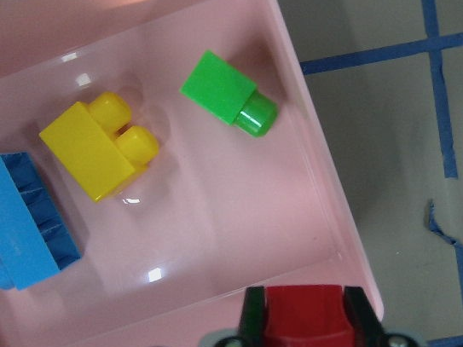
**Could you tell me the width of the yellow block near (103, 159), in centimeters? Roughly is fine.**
6 cm

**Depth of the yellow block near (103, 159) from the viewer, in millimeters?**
276 mm

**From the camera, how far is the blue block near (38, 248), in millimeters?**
283 mm

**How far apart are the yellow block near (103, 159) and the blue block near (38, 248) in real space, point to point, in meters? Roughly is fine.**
0.08 m

